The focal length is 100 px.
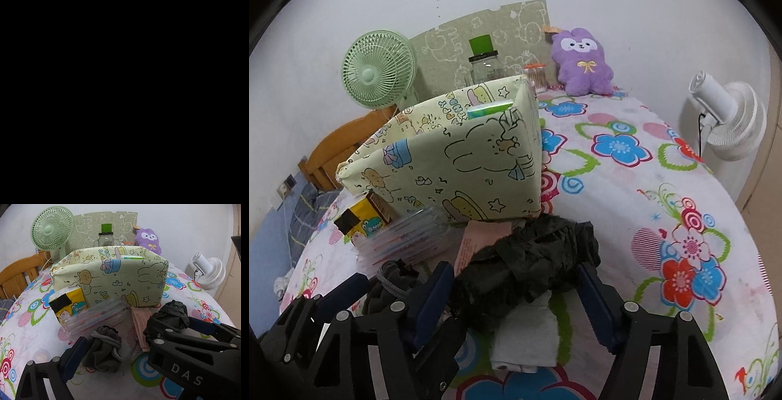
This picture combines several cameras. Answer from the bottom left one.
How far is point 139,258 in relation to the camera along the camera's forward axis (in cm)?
22.4

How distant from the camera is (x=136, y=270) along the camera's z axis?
0.493 feet

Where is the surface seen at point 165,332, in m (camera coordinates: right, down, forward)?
(0.039, 0.026, 0.081)

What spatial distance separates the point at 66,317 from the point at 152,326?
117 millimetres

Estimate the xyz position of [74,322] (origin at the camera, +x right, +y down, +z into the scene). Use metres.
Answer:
(-0.065, 0.029, 0.136)

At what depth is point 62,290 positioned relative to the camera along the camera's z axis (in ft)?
0.419

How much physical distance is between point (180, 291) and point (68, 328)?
0.280 meters

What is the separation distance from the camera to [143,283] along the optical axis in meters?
0.168

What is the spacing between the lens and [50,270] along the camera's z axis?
0.414ft

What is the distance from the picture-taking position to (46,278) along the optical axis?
362mm

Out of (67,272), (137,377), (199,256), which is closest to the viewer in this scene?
(137,377)

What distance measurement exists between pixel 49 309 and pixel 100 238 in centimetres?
39.5

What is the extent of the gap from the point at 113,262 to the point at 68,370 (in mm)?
135

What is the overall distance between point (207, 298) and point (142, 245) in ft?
1.313

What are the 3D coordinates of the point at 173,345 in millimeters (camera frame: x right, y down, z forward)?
(36, 29, 59)

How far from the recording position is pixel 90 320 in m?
0.140

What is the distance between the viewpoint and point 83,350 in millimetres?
92

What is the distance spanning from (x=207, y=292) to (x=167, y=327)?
1.260 meters

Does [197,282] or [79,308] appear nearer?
[79,308]

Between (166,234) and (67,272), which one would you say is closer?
(67,272)

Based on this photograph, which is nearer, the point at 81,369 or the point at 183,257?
the point at 81,369

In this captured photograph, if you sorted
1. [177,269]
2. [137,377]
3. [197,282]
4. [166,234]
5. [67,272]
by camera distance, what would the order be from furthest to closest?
[197,282] > [166,234] > [177,269] > [67,272] > [137,377]

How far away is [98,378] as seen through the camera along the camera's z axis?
0.342 ft
